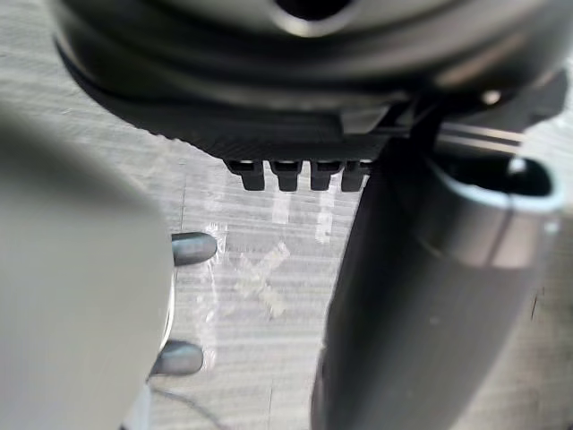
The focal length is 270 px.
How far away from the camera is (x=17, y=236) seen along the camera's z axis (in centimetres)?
12.3

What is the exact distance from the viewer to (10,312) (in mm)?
108

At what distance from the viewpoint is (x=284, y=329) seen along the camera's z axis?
0.641 meters

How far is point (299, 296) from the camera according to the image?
65.4cm

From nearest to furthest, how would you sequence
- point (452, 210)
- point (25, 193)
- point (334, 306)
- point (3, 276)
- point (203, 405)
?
point (452, 210) → point (334, 306) → point (3, 276) → point (25, 193) → point (203, 405)

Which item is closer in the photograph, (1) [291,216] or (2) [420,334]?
(2) [420,334]

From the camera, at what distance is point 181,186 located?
0.566 meters

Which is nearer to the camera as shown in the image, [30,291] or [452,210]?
[452,210]

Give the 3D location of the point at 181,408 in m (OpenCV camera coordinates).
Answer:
(-0.248, 0.377, 0.563)

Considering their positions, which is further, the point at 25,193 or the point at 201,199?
the point at 201,199

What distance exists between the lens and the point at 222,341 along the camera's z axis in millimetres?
596

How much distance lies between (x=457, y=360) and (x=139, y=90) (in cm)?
7.8

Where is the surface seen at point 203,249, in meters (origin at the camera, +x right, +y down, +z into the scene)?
(-0.200, 0.042, 0.562)

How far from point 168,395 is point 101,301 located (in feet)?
1.732

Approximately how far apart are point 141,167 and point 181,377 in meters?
0.445

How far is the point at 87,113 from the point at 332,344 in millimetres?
660

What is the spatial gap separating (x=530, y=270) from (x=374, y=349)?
0.032 m

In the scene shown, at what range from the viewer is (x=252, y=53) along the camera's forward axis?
4.0cm

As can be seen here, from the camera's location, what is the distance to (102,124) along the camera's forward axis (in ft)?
1.698

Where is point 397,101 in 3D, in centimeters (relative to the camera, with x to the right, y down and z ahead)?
(1.7, -2.2, 4.6)

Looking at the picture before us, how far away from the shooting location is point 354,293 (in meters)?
0.060

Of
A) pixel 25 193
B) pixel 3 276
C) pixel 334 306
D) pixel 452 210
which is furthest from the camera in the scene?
pixel 25 193

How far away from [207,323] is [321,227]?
346 millimetres
